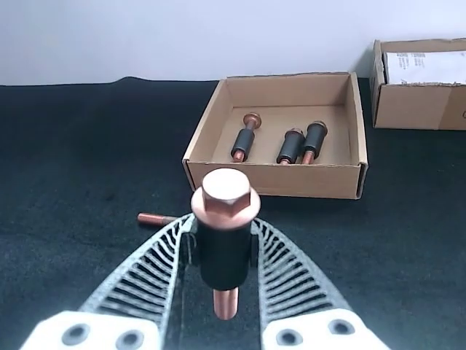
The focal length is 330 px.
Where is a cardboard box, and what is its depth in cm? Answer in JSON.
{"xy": [288, 101], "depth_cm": 39.9}
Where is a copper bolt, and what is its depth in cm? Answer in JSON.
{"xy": [226, 299], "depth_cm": 13.6}
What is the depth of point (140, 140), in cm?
40.6
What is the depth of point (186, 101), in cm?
46.1
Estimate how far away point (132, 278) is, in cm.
9.2
